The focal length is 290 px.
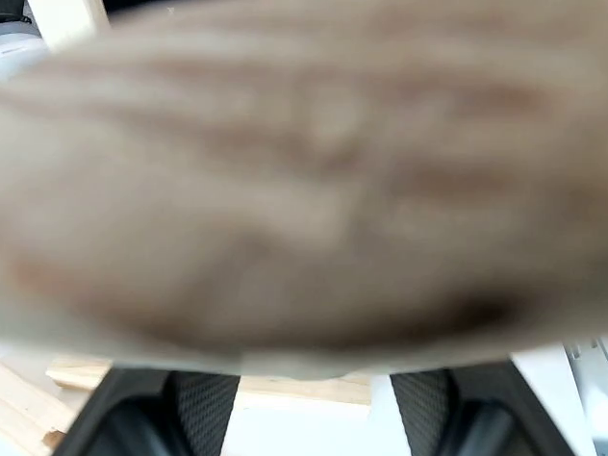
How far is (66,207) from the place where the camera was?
0.248ft

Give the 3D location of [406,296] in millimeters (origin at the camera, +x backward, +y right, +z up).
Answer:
(-66, 24, -16)

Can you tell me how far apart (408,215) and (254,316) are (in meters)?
0.047

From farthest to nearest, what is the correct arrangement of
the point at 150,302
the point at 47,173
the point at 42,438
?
the point at 42,438
the point at 47,173
the point at 150,302

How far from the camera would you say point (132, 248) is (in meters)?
0.062

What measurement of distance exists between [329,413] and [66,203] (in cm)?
21.2

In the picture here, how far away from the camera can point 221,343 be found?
6.1 centimetres

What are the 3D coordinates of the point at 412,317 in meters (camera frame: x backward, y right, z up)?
(-0.063, 0.024, -0.020)

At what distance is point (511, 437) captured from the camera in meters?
0.046

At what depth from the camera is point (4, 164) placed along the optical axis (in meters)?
0.096

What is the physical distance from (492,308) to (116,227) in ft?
0.281

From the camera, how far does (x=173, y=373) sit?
5.6 cm

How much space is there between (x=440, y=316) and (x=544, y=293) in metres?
0.029

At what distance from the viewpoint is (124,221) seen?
6.7 cm

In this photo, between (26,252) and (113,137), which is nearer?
(26,252)

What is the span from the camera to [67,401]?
211 mm

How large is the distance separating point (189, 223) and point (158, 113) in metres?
0.058

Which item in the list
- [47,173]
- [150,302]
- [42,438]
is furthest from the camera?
[42,438]

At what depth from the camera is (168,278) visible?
0.211 ft

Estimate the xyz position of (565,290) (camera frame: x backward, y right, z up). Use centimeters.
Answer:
(-6.9, 6.5, -1.5)

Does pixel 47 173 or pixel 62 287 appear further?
pixel 47 173

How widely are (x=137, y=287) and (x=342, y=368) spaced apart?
48 mm

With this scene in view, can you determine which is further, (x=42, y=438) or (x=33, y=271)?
(x=42, y=438)
